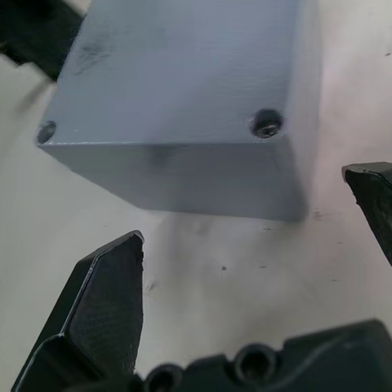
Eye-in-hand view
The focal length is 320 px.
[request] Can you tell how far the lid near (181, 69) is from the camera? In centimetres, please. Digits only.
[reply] 8.9
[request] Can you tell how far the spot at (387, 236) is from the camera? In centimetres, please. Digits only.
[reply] 8.1
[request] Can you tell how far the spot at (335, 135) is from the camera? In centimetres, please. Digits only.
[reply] 12.6
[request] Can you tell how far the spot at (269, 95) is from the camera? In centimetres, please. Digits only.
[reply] 8.5
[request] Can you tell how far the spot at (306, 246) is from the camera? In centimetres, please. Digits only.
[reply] 11.8
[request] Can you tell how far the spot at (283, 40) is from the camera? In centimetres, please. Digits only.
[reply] 8.2
